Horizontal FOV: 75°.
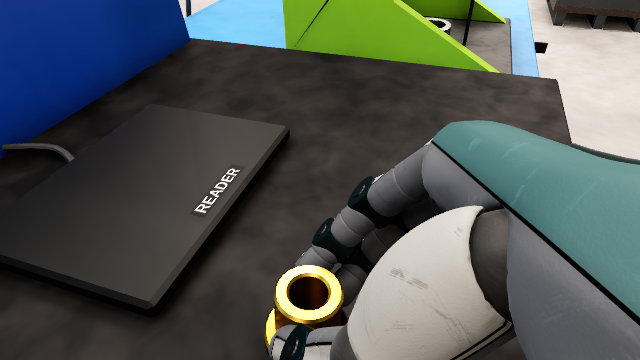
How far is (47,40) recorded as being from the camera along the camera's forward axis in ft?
1.287

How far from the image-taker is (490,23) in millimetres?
804

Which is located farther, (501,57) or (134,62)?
(501,57)

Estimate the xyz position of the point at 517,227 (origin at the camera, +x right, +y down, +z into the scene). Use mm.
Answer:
(35, 8, 74)

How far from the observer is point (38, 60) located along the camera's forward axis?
38.6 cm

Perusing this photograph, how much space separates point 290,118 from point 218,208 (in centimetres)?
15.2

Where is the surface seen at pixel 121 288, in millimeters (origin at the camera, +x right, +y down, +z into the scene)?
(-112, 61, 235)

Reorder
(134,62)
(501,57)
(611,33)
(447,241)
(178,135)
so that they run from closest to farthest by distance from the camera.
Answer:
1. (447,241)
2. (178,135)
3. (134,62)
4. (501,57)
5. (611,33)

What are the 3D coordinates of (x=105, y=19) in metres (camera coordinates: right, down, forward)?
(-0.231, -0.173, 0.450)

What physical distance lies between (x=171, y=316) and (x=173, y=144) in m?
0.162

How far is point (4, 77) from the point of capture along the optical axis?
360 mm

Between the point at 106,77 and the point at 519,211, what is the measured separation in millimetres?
483

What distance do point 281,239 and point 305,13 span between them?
45.3cm

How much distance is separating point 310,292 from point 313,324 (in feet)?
0.079

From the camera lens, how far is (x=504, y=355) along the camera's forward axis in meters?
0.214

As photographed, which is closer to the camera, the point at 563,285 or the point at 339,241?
the point at 563,285

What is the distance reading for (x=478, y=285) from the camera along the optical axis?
79 mm

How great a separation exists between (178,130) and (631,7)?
15.533 feet

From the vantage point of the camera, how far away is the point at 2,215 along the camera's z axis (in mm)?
284

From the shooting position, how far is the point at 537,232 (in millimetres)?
69

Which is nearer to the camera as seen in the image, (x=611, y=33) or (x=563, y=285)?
(x=563, y=285)

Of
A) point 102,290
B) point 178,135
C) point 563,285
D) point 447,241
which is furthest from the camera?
point 178,135

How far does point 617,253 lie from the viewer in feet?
0.189
